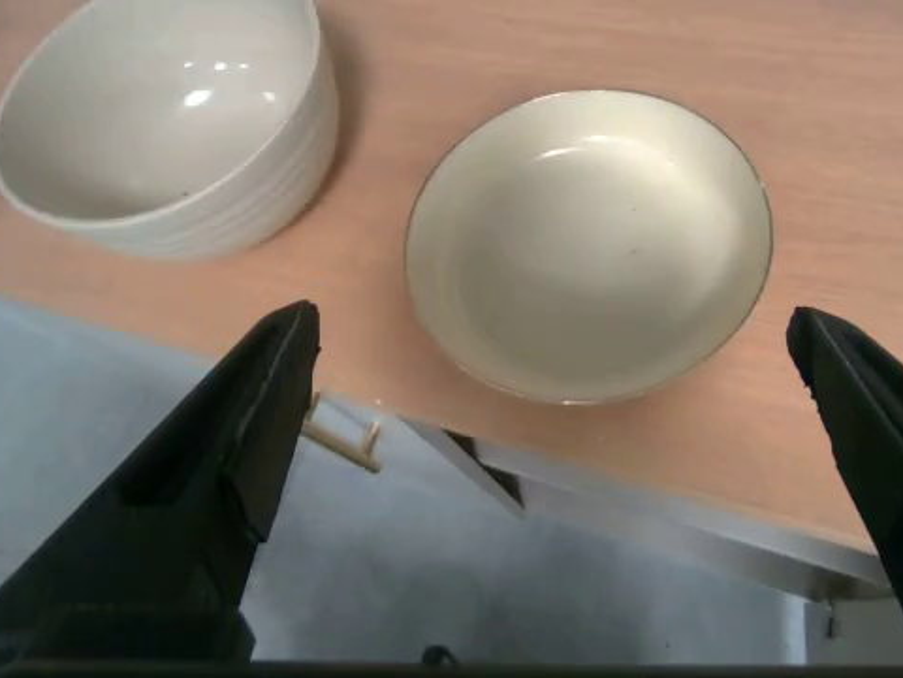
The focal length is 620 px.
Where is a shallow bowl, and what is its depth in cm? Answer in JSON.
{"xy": [586, 245], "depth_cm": 27.7}
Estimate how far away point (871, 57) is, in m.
0.306
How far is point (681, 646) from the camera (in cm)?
89.4
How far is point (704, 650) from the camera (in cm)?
88.5
